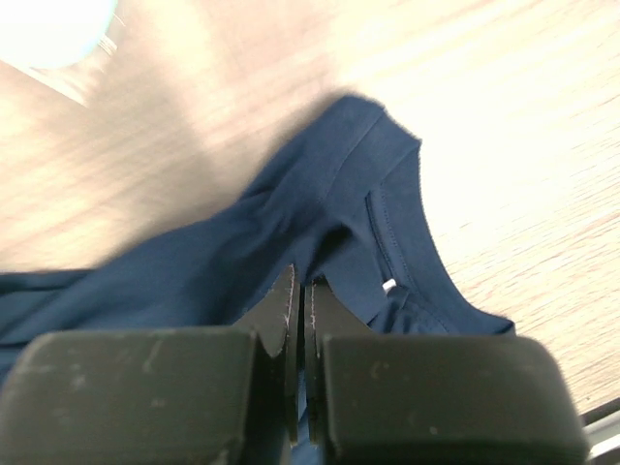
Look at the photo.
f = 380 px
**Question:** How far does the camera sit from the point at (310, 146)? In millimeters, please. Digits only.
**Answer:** 190

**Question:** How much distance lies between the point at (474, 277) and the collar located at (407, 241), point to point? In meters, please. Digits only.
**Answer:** 0.057

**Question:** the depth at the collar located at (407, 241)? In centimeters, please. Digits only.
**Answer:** 21.4

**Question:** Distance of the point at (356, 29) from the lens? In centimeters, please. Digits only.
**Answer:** 18.6

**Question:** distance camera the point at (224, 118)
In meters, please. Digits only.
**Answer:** 0.190

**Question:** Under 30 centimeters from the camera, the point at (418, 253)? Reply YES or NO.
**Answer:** YES.

